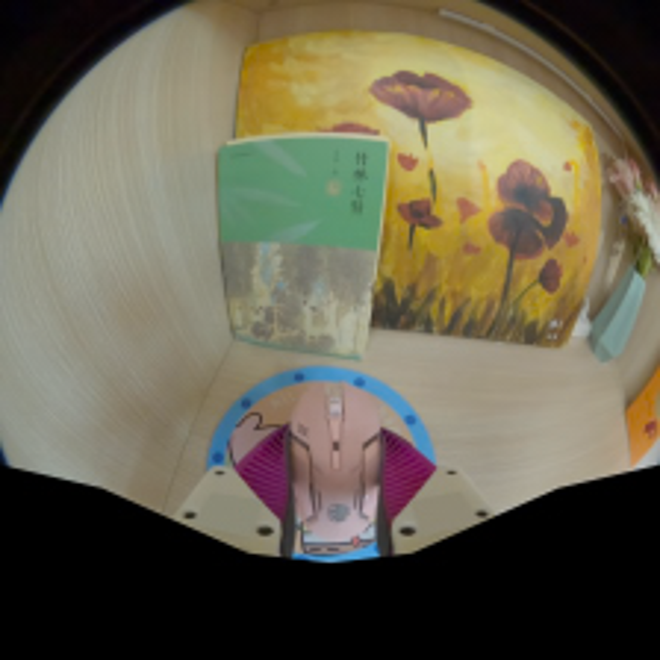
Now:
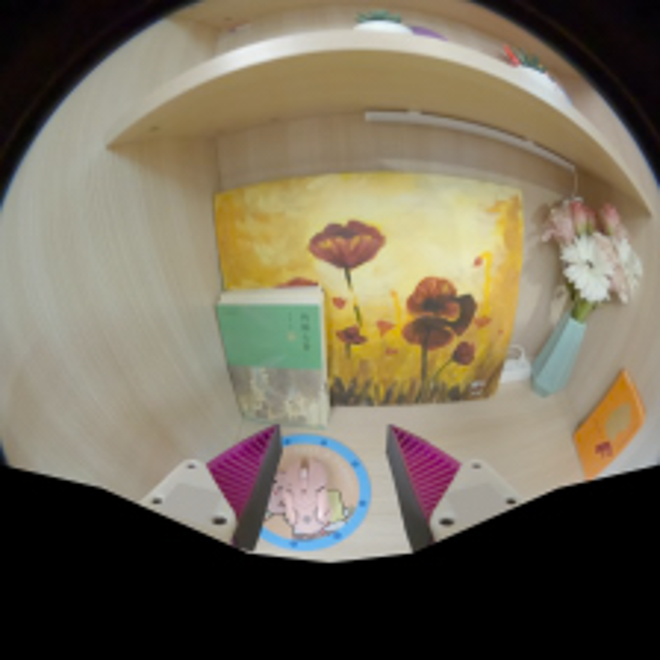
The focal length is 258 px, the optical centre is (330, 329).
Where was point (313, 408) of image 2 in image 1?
[349, 321]
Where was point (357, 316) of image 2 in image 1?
[432, 186]
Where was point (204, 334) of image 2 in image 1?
[192, 180]
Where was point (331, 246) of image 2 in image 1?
[402, 92]
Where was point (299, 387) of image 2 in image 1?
[331, 281]
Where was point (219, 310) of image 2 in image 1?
[222, 157]
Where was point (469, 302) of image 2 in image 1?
[561, 208]
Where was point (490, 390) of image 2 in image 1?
[564, 337]
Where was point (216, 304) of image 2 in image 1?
[220, 151]
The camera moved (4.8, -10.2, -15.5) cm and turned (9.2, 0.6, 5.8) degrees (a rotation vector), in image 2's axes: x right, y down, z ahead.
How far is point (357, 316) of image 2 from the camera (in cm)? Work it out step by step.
Same point in image 1: (432, 186)
Lens distortion: too large to triangulate
Estimated depth ≈ 40.0 cm
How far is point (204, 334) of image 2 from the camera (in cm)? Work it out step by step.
Same point in image 1: (192, 180)
Lens distortion: too large to triangulate
Estimated depth ≈ 35.6 cm
